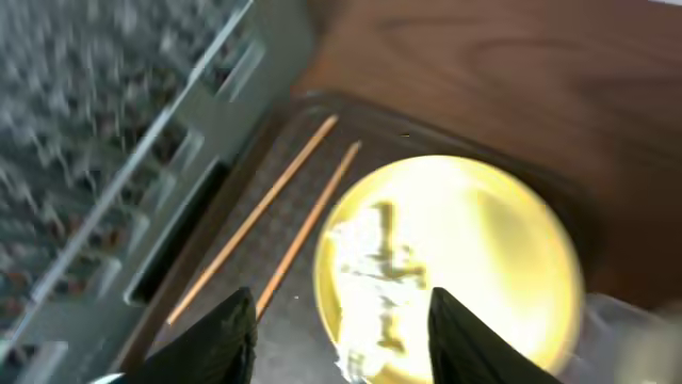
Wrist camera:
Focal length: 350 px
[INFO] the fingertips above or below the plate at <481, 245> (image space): below
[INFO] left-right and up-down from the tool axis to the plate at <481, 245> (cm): 11.0 to the right, 7.8 down
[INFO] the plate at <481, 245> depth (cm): 26.6
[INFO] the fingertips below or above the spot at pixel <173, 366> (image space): above
